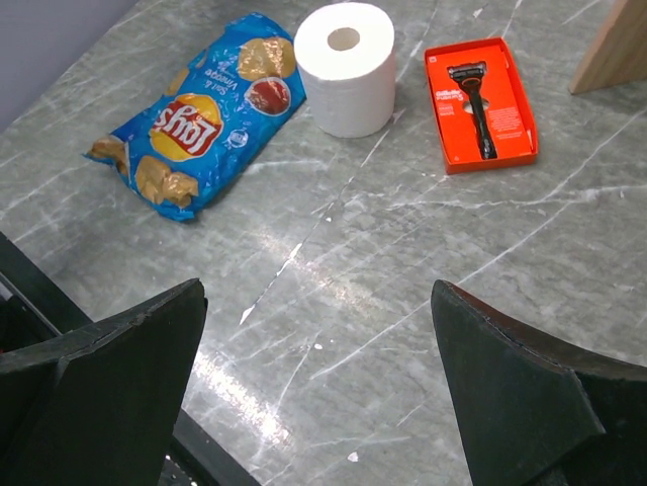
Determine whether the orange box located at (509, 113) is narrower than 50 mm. No.
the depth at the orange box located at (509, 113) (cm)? ~46 cm.
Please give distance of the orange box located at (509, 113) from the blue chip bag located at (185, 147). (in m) ~0.39 m.
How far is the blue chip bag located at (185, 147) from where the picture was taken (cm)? ~49 cm.
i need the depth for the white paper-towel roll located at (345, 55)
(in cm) ~41 cm.
